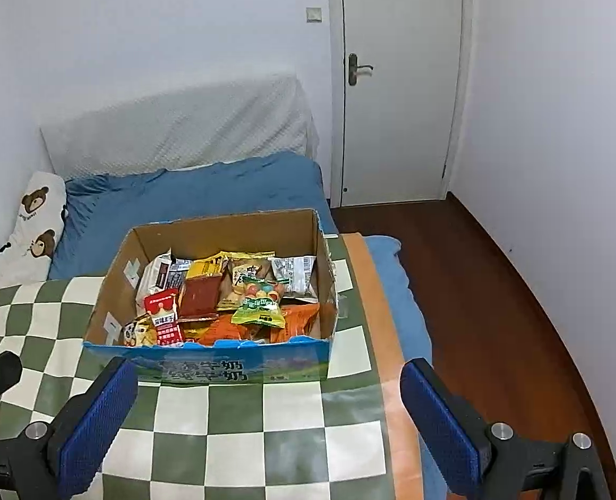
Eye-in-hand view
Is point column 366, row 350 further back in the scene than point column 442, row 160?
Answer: no
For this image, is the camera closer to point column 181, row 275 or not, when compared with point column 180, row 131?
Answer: yes
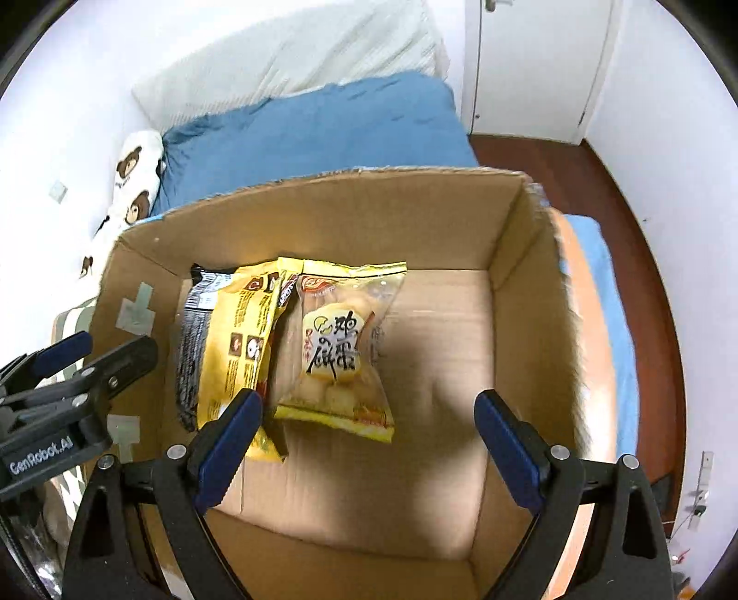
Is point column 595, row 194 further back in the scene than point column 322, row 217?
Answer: yes
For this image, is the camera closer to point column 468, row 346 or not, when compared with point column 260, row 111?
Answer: yes
